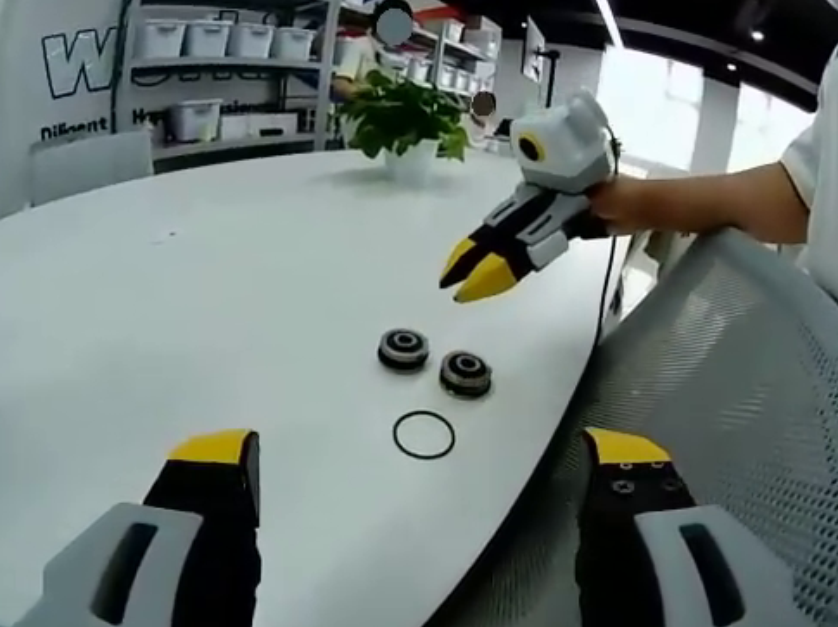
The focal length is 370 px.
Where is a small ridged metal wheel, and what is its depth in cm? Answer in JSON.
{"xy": [403, 348], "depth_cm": 30.1}
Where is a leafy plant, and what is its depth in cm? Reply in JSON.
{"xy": [396, 111], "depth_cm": 87.4}
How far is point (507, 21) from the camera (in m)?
4.740
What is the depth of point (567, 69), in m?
4.998
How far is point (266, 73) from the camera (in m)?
2.420
